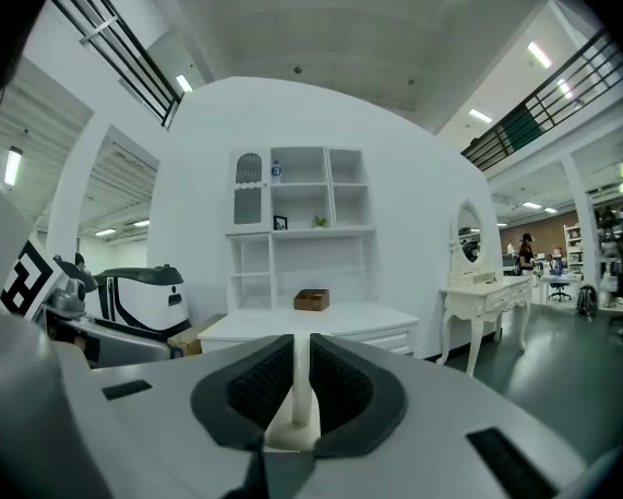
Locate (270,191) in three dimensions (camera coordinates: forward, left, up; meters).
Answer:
(1.010, 0.264, 0.374)

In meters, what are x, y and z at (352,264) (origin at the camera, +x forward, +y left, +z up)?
(1.282, -0.328, -0.120)

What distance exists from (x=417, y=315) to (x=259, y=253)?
1.423 meters

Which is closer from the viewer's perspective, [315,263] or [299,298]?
[299,298]

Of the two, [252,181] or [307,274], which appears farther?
[307,274]

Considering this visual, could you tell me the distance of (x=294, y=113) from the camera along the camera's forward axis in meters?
1.394

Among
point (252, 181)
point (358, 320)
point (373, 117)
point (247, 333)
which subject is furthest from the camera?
point (373, 117)

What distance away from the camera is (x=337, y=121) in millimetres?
1395

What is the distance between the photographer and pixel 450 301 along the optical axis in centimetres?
119.4

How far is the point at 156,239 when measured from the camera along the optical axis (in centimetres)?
125.2

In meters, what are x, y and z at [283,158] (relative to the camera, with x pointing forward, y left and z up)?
(1.173, 0.213, 0.701)

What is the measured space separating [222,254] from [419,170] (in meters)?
1.984

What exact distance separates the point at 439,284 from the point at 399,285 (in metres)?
0.448

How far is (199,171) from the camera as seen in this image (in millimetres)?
1332

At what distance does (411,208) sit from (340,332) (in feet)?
4.126

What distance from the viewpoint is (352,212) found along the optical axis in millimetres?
1300

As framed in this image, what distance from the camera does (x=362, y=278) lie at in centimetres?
125.6

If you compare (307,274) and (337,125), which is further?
(337,125)

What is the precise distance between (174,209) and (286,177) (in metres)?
1.147

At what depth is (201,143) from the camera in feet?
4.476

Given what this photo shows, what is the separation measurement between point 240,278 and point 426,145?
2.247 meters

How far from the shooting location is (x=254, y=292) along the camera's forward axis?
1234 millimetres

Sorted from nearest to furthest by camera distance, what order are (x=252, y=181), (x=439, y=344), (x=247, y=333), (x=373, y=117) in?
(x=247, y=333) < (x=252, y=181) < (x=439, y=344) < (x=373, y=117)
